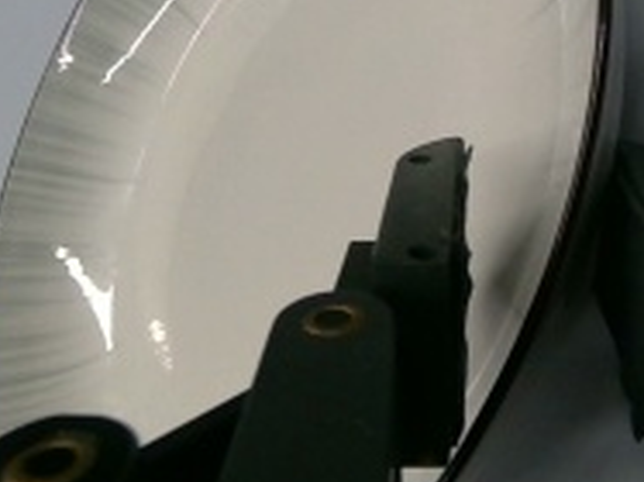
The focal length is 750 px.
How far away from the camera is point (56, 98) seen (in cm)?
21.5

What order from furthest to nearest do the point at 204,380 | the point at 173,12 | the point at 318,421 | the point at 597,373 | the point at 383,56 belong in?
the point at 173,12 > the point at 204,380 > the point at 383,56 > the point at 597,373 > the point at 318,421

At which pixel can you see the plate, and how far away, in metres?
(308, 74), 0.173 metres

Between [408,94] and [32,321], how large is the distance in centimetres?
11.4

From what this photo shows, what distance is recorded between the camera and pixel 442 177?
8.8cm

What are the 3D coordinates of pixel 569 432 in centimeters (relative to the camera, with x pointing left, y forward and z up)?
(-3.7, 11.1, -2.9)

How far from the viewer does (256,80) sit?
188mm

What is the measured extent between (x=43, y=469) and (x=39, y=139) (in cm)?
16.5

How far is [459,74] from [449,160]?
43 mm

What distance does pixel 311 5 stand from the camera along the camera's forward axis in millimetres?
173

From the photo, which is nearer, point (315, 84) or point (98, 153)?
point (315, 84)

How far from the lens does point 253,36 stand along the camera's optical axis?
19.1 cm

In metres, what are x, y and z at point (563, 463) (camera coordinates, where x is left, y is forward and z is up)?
(-0.036, 0.110, -0.033)

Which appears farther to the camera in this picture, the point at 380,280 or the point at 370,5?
the point at 370,5

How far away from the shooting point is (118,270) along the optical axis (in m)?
0.21

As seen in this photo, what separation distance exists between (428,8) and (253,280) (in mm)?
72

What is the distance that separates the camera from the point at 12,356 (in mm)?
200

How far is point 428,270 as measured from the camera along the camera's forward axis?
71 millimetres
